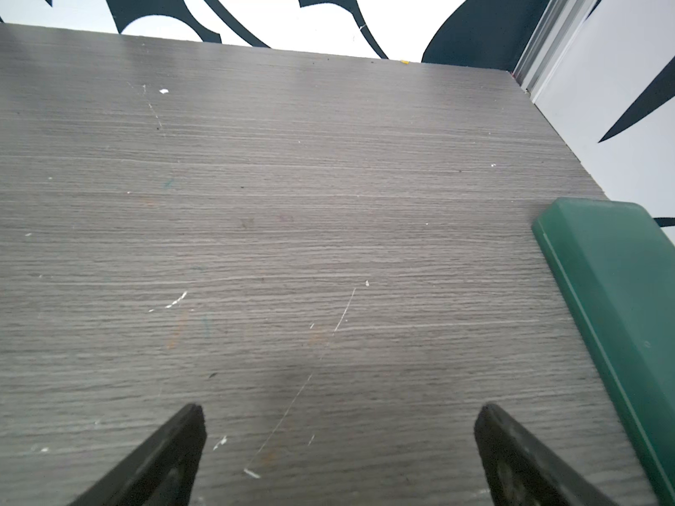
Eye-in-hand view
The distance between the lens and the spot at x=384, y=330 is 15.9 cm.
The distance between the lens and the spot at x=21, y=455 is 11.5 cm.
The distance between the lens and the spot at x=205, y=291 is 16.2 cm.
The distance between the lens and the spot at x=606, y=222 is 18.7 cm.
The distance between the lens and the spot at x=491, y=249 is 20.0 cm.
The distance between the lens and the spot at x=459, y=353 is 15.5 cm.
